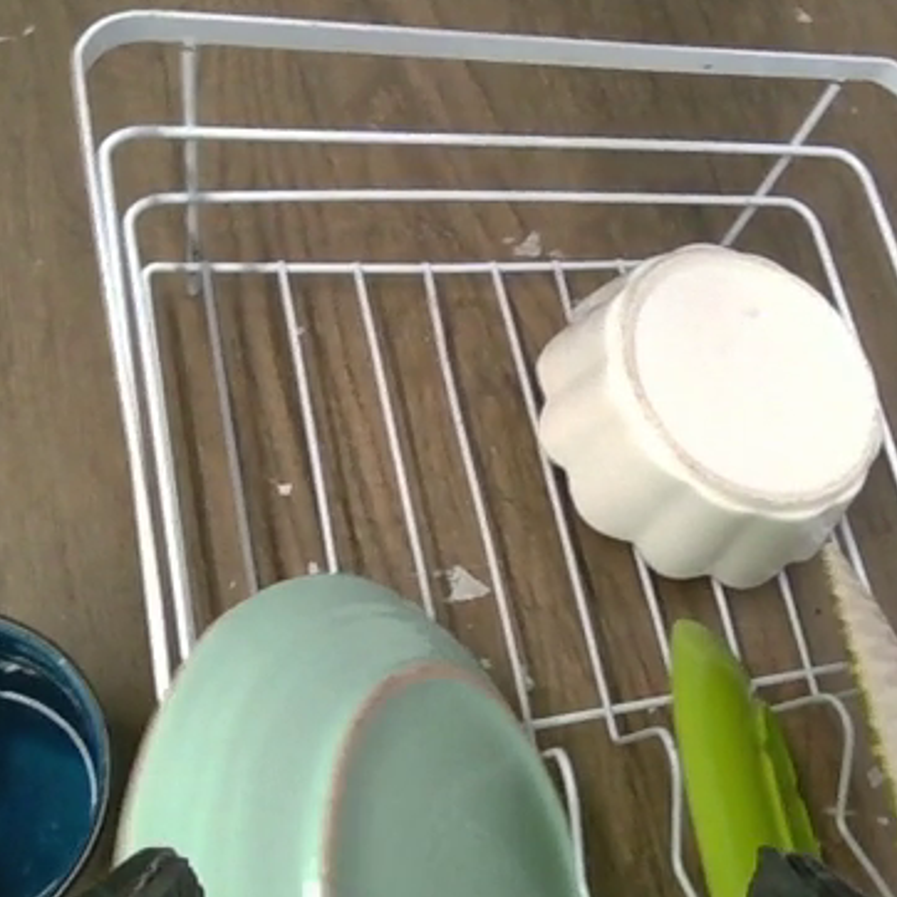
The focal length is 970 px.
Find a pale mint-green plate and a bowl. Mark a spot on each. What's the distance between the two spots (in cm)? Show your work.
Pale mint-green plate: pixel (358, 801), depth: about 21.2 cm
Bowl: pixel (709, 422), depth: about 34.9 cm
Offset across the image: about 15.2 cm
Depth offset = 34.9 - 21.2 = 13.7 cm
Total distance = sqrt(offset across the image^2 + depth offset^2) = sqrt(15.2^2 + 13.7^2) = 20.5 cm
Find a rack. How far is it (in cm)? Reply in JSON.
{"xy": [375, 330], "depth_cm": 39.9}
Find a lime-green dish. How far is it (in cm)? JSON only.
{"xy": [744, 796], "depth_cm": 25.6}
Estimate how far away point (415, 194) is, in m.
0.40
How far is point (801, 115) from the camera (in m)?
0.51
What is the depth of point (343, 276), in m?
0.40
